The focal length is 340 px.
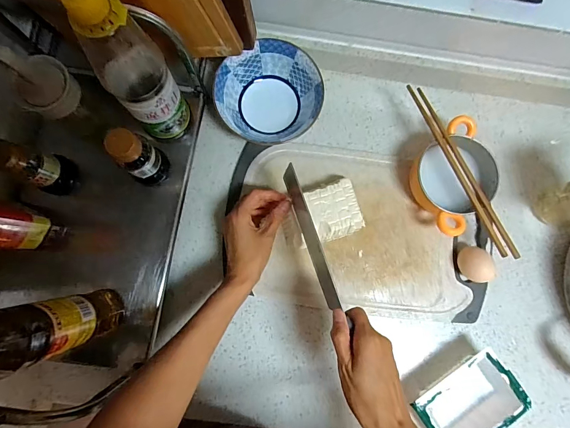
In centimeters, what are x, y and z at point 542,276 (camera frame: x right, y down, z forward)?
(38.2, 9.3, 51.1)

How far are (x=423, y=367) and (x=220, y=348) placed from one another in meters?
0.290

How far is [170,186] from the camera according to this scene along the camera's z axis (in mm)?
472

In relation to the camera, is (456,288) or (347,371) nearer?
(347,371)

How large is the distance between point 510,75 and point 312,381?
514 millimetres

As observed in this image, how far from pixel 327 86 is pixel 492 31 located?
0.254 m

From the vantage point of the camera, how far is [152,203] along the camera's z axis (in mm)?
473

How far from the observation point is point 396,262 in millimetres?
500

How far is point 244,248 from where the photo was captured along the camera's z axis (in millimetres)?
422

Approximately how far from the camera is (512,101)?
0.546m

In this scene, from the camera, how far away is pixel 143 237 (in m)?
0.470

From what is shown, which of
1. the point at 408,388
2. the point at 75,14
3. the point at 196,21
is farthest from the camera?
the point at 408,388

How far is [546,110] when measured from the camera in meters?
0.546

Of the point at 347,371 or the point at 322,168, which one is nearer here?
the point at 347,371

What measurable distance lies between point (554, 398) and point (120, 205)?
0.675m

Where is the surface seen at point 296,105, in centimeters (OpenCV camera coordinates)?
(1.8, -16.4, 52.0)

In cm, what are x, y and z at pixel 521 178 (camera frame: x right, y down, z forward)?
(36.7, -5.6, 53.3)

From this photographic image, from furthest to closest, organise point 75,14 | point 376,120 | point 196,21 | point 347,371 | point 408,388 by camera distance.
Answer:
point 376,120 → point 408,388 → point 196,21 → point 347,371 → point 75,14

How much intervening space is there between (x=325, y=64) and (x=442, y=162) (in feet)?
0.769

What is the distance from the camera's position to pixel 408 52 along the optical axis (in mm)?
502

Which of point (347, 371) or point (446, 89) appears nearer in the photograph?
point (347, 371)

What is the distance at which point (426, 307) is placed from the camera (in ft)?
1.627

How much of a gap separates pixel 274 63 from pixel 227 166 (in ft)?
0.544
